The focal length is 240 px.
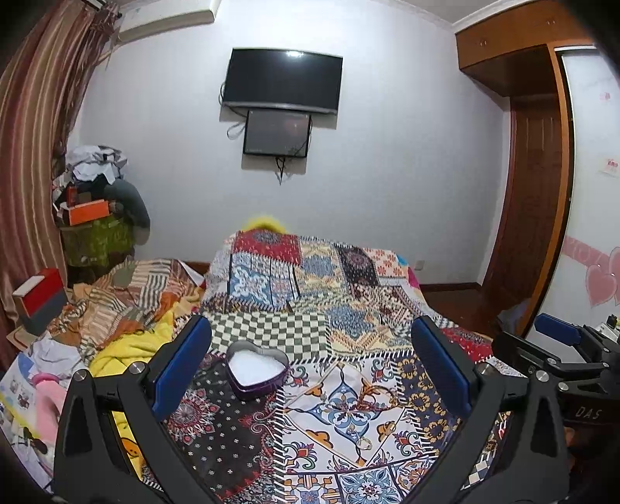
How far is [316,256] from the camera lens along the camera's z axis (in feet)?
2.845

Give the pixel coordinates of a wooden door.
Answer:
(535,217)

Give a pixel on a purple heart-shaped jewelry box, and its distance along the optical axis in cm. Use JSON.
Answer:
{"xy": [257, 370], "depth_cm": 32.1}

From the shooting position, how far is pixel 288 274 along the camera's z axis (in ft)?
2.516

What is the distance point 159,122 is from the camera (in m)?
1.201

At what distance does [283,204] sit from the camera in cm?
153.9

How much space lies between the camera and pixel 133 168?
4.155ft

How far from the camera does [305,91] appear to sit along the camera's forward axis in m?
1.240

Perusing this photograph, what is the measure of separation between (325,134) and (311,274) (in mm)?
1044

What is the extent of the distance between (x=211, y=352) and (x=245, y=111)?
142.7 centimetres

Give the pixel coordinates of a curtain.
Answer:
(31,175)

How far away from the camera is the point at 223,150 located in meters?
1.354

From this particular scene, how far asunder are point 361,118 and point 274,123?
58.5 cm

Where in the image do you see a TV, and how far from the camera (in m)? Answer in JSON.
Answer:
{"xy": [283, 80], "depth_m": 1.195}

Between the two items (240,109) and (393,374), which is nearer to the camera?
(393,374)

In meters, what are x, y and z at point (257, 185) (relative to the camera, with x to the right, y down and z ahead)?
(-0.344, -0.411, 1.472)

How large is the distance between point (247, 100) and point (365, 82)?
0.802 m

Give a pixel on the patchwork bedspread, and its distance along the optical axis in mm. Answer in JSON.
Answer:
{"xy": [349, 333], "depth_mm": 439}

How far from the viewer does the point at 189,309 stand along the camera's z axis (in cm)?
58.4

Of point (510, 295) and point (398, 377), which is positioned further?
point (510, 295)

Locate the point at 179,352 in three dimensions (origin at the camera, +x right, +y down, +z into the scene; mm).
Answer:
(-52, 41, 77)

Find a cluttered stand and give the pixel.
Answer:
[97, 229]

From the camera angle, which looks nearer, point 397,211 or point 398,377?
point 398,377
